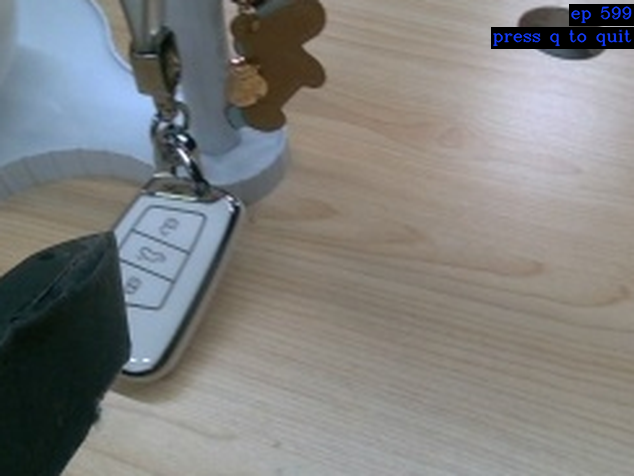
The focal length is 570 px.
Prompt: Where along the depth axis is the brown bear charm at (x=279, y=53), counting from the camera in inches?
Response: 8 in.

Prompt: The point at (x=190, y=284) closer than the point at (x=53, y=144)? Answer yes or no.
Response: Yes.

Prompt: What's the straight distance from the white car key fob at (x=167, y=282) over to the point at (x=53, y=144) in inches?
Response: 4 in.

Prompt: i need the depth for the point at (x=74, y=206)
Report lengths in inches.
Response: 9 in.

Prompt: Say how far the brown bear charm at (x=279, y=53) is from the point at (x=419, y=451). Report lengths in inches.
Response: 6 in.

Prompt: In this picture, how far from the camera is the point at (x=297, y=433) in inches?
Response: 7 in.

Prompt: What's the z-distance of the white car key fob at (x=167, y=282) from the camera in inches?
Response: 7 in.

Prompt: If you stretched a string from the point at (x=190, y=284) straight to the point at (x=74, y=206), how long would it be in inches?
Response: 3 in.

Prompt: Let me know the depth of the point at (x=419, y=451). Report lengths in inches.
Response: 7 in.

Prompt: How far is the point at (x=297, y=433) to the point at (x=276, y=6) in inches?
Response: 5 in.

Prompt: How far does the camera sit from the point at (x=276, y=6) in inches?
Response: 7 in.

